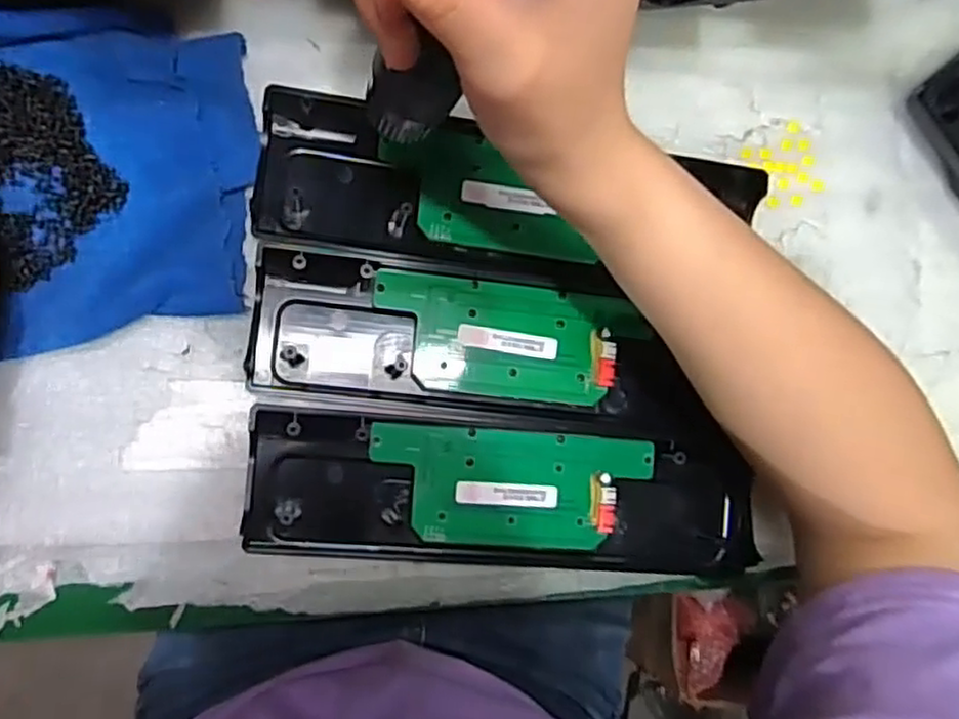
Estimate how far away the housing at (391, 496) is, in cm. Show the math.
Endpoints: (246, 482), (751, 509)
Real span ~ 24.0 cm
Apparent span = sqrt((751 - 246)**2 + (509 - 482)**2) = 506 px
Focal length ~ 740 px
Depth = focal length * real span / apparent span = 740 * 24.0 / 506 = 35.1 cm
